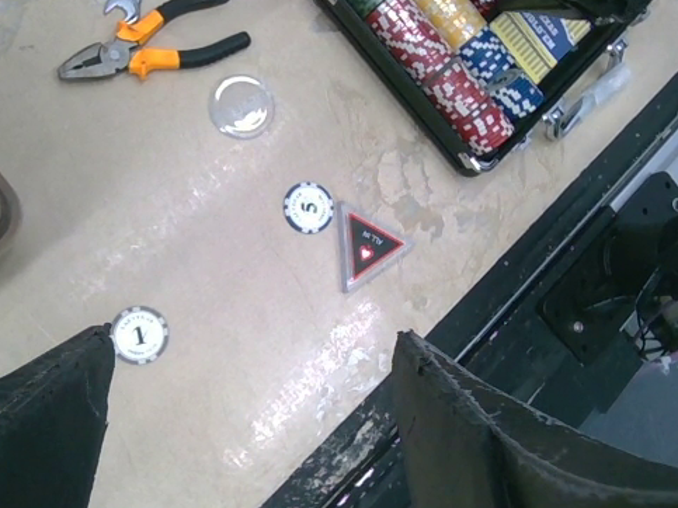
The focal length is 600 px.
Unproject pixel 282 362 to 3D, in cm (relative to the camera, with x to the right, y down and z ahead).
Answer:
(-4.3, 8.1, 45.0)

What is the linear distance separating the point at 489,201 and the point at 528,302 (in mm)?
93

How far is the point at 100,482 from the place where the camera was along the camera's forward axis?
15.54 inches

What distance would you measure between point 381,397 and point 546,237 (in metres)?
0.211

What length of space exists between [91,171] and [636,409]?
502mm

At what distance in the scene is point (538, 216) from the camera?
0.553 metres

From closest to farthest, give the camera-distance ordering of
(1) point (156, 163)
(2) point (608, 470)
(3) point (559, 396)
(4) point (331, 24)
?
(2) point (608, 470) < (1) point (156, 163) < (4) point (331, 24) < (3) point (559, 396)

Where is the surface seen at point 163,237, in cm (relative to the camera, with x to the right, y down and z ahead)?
(-12.7, -1.2, 42.5)

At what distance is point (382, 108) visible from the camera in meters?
0.503

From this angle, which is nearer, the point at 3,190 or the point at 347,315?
the point at 3,190

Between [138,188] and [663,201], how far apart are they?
48.2 centimetres

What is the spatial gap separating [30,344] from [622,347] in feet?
1.606

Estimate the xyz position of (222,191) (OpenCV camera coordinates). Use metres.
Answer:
(-0.088, -0.047, 0.445)

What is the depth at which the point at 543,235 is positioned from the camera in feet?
1.811

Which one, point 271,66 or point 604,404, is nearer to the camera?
point 271,66

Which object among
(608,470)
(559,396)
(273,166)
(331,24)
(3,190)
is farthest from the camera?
(559,396)

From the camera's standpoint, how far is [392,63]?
0.471m

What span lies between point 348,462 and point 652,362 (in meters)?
0.302

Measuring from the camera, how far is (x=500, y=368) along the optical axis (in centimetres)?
51.5

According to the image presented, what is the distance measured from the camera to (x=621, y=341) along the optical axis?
56.0 centimetres

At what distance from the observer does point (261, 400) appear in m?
0.442

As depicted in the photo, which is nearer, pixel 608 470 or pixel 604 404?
pixel 608 470

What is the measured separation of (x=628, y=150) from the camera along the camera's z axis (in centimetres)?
60.1
